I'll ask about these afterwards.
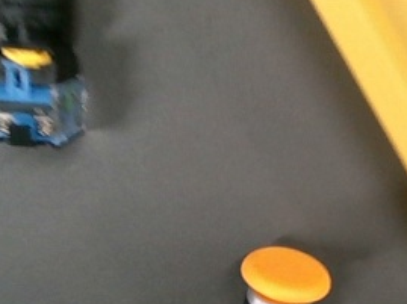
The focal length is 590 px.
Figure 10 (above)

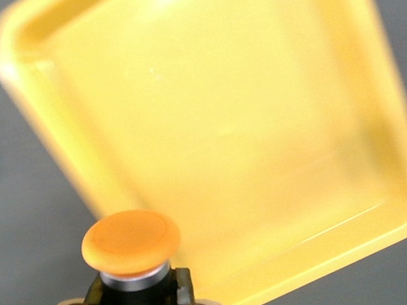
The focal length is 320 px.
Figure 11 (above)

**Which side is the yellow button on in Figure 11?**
Left.

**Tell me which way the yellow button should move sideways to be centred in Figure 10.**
Left.

